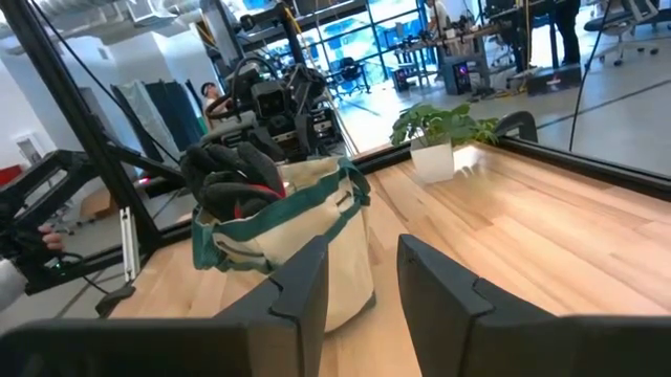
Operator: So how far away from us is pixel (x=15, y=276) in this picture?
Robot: ~67 cm
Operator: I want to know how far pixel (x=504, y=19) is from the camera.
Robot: ~399 cm
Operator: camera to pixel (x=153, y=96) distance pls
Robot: ~428 cm
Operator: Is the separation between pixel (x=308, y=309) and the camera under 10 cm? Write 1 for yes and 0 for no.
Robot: 1
